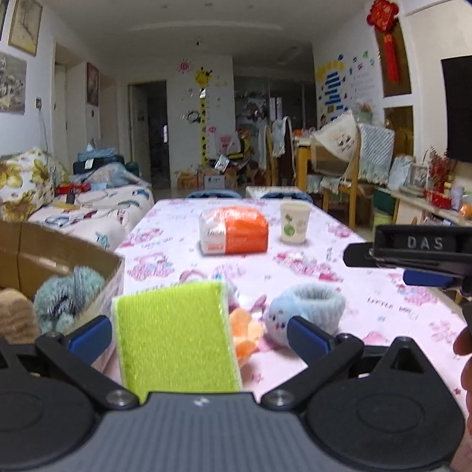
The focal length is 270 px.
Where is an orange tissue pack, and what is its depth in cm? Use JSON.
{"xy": [233, 232], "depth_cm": 43.8}
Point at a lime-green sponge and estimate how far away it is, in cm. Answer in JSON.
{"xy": [175, 338], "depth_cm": 16.5}
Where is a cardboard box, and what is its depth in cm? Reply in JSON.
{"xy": [3, 254], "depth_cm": 23.9}
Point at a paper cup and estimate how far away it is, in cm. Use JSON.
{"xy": [295, 222], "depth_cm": 47.7}
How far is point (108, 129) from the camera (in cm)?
300.3
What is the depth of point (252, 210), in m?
0.46
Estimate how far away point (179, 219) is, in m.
0.68
